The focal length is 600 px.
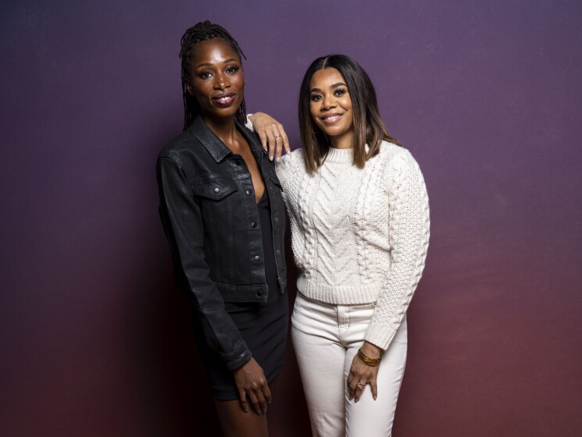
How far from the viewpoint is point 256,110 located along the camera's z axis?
8.37 feet

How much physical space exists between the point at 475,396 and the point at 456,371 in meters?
0.15

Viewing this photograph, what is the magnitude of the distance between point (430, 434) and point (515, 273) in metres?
0.84

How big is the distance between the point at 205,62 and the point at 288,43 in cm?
81

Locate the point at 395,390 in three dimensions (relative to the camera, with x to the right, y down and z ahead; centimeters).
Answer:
(35, 58, 203)

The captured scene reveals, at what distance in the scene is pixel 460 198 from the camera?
103 inches

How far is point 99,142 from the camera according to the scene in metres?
2.49

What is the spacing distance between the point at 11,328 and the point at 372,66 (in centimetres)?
190

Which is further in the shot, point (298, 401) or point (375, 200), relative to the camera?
point (298, 401)

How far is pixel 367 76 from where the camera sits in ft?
6.59

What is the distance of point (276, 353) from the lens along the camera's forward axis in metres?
2.04

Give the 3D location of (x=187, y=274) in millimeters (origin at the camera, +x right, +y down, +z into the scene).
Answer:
(-295, 158, 1702)

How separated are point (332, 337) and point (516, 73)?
4.56 feet

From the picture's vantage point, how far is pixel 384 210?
1.93m

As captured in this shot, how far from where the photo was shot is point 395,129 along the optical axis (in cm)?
257

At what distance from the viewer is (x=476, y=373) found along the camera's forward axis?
275cm

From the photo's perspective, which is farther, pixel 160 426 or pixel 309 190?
pixel 160 426

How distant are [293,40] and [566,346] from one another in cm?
182

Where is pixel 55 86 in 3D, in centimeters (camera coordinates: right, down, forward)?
(-96, -54, 245)

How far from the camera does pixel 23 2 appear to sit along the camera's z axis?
7.89 ft

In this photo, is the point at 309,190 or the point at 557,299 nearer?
the point at 309,190
